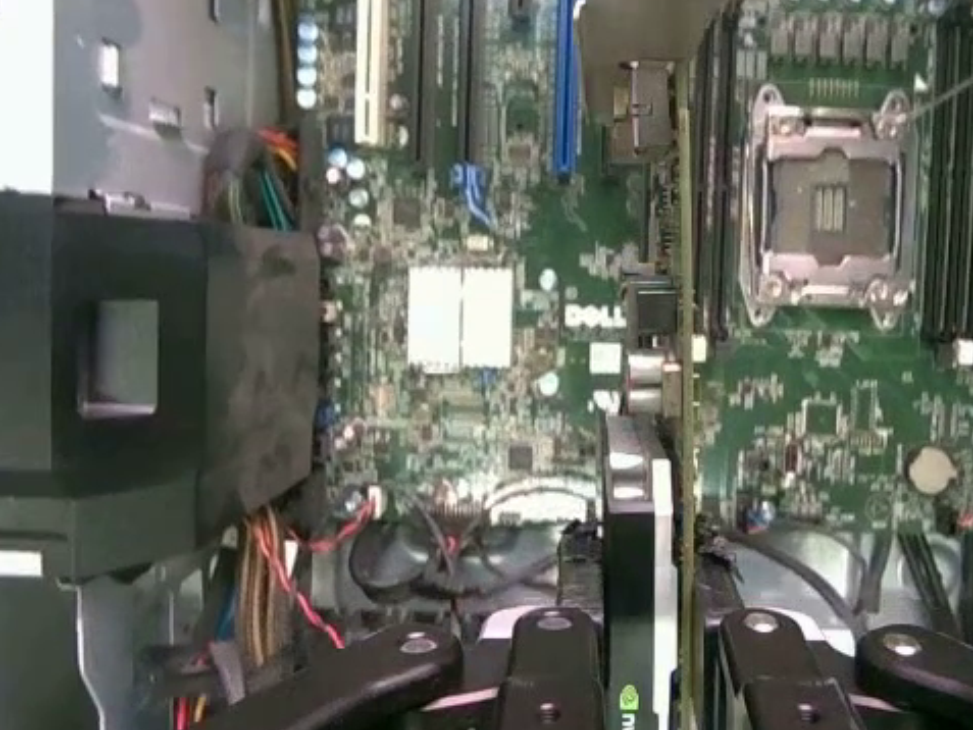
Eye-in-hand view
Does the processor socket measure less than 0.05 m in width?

no

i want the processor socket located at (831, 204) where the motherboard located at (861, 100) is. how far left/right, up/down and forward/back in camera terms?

right: 0.013 m / up: 0.045 m / back: 0.001 m

